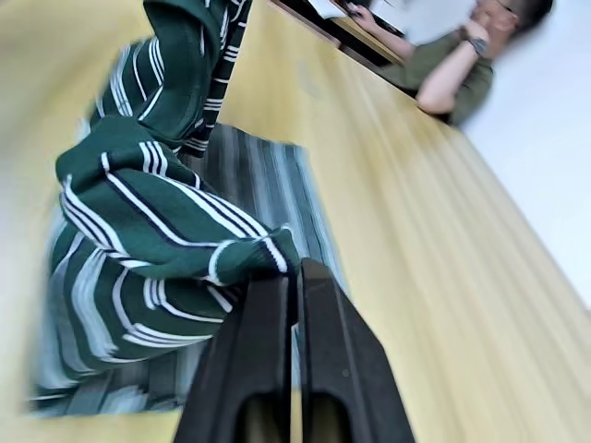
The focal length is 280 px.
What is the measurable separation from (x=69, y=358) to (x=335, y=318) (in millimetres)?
154

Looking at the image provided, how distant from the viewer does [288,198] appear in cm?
32.0

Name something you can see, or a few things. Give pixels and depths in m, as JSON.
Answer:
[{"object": "T-shirt", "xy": [156, 221], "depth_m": 0.102}]

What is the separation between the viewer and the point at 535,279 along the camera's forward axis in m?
0.531

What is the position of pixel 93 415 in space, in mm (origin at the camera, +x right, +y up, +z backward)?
(-109, -94, -149)

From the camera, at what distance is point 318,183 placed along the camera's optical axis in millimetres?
371

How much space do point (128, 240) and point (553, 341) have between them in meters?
0.586

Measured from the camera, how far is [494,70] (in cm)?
86.1

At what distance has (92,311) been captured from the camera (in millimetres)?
125

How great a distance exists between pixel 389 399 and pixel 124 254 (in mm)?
95

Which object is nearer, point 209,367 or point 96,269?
point 209,367

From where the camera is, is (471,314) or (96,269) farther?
(471,314)

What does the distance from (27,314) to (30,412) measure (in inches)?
2.10

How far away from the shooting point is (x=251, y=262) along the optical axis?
0.081 m

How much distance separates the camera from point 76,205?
0.110m

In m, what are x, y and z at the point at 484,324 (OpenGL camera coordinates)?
(0.247, -0.110, -0.370)

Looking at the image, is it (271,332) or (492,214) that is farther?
(492,214)

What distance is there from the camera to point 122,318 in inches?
4.59
